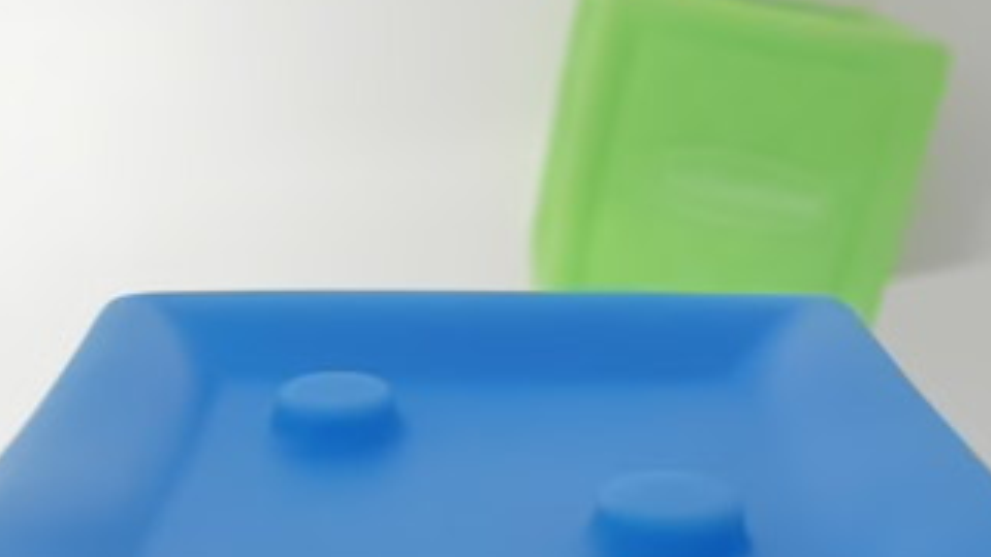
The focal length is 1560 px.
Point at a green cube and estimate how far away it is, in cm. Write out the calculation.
Location: (738, 150)
Edges: (559, 121), (912, 188)
Apparent size = sqrt((912 - 559)**2 + (188 - 121)**2) = 359 px
True size ~ 5.6 cm
Depth = focal length * true size / apparent size = 1560 * 5.6 / 359 = 24.3 cm
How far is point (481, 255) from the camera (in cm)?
30.2
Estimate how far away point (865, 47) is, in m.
0.24
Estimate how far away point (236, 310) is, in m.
0.10
